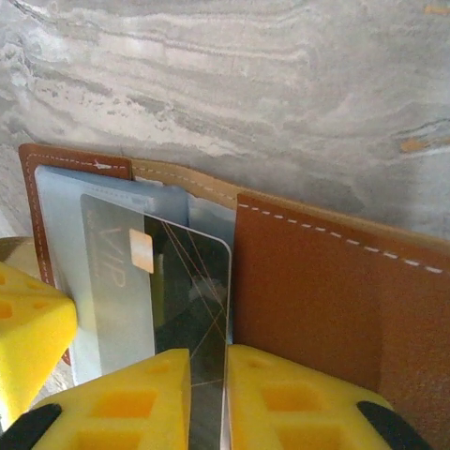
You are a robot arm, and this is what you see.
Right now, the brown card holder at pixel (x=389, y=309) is 47 millimeters from the gripper tips.
